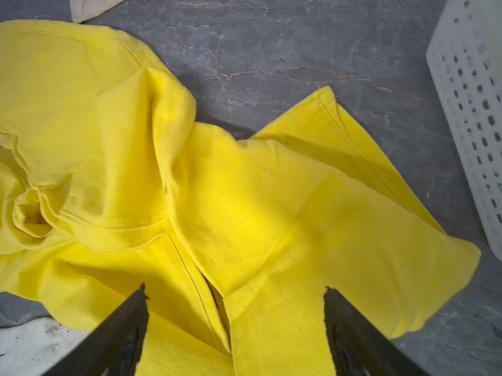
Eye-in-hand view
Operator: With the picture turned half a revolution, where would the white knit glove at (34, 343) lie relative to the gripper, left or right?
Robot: Right.
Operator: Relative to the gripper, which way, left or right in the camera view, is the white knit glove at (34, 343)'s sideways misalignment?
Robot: Left.
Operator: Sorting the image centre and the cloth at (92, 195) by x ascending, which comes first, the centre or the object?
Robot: The object.
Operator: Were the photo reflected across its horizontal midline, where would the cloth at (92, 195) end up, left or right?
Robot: Left.
